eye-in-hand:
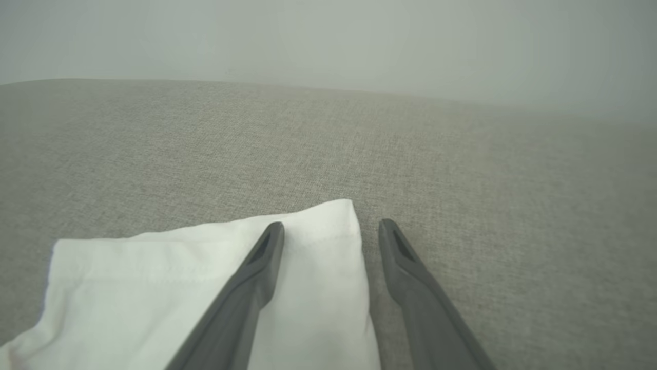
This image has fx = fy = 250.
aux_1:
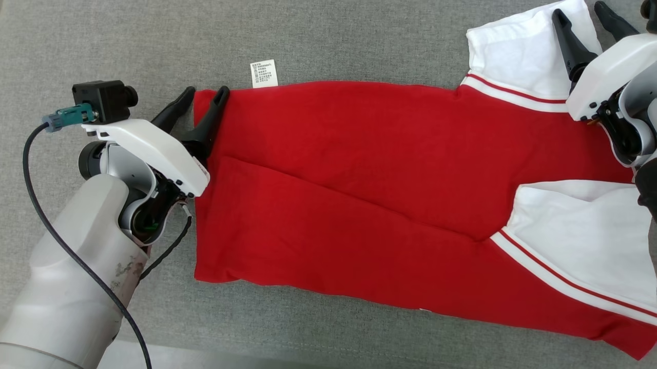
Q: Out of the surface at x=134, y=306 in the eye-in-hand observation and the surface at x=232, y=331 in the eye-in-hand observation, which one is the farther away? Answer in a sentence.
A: The surface at x=134, y=306 in the eye-in-hand observation sits farther back.
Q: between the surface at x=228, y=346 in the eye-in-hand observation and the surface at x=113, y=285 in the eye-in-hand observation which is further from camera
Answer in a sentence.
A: The surface at x=113, y=285 in the eye-in-hand observation is farther.
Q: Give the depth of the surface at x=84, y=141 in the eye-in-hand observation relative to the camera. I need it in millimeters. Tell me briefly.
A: Depth: 193 millimeters.
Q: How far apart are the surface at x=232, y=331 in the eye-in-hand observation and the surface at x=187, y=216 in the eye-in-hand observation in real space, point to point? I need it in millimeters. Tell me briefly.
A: Roughly 87 millimeters in a straight line.
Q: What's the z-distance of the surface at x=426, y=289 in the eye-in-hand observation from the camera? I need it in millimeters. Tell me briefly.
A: About 75 millimeters.
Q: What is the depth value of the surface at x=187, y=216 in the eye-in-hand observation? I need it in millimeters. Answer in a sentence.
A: The surface at x=187, y=216 in the eye-in-hand observation sits about 133 millimeters away.
